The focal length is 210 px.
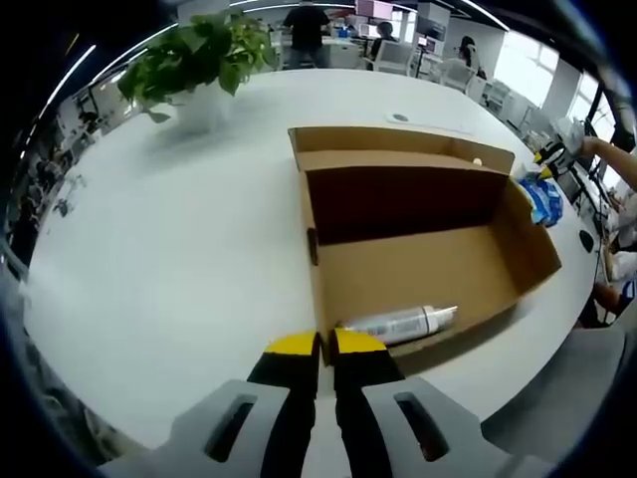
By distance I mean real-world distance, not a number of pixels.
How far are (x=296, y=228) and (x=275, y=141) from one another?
206mm

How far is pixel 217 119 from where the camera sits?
393mm

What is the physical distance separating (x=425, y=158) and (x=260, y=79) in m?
0.768

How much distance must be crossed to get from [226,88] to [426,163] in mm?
351

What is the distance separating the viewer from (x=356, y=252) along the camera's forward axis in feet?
0.763

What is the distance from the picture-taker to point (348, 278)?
0.706 feet

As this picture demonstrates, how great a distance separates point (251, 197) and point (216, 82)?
293 mm

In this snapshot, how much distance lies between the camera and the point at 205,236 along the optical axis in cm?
24.0

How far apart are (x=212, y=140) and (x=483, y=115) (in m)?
1.033

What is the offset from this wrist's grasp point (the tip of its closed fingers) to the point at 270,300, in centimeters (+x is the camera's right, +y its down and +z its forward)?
(-5.5, 1.4, 7.8)

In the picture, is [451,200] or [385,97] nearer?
[451,200]

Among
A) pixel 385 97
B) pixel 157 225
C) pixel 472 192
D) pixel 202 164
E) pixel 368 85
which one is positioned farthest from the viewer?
pixel 368 85

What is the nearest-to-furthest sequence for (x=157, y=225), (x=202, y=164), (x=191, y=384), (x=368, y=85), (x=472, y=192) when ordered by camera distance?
(x=191, y=384) < (x=472, y=192) < (x=157, y=225) < (x=202, y=164) < (x=368, y=85)

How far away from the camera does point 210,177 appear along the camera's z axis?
0.991ft

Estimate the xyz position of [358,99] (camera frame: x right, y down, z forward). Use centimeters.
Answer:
(9.2, -39.1, 50.0)

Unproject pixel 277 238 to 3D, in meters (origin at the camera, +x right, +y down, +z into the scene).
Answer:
(-0.058, 0.002, 0.243)

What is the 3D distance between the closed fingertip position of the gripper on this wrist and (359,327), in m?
0.055

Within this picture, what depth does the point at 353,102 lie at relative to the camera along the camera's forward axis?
0.483 meters

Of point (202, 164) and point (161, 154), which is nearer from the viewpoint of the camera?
point (202, 164)

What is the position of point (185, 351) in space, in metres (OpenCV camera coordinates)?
(-0.150, 0.122, 0.163)

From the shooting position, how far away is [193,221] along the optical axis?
0.253 m

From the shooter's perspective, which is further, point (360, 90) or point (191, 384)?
point (360, 90)

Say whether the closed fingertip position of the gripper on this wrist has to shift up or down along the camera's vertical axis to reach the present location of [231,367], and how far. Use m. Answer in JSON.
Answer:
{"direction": "down", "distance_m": 0.077}

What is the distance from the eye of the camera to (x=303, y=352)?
0.271 feet

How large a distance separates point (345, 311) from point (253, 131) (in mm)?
385

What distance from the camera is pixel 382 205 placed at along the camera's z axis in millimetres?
223

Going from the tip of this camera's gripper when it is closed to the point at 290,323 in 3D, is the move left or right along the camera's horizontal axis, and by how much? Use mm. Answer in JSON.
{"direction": "left", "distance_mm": 33}
